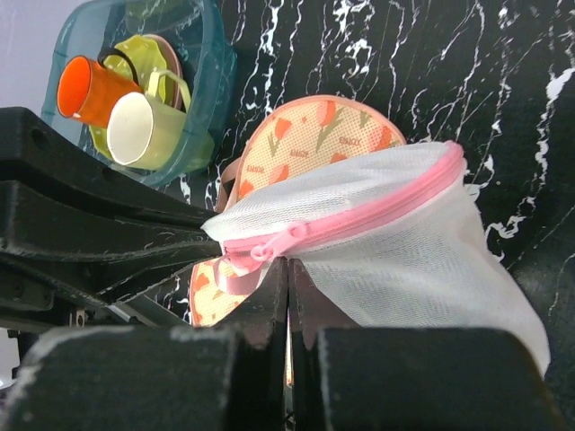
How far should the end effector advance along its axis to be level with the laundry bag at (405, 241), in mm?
16 millimetres more.
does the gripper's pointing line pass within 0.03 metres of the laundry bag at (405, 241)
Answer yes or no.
no
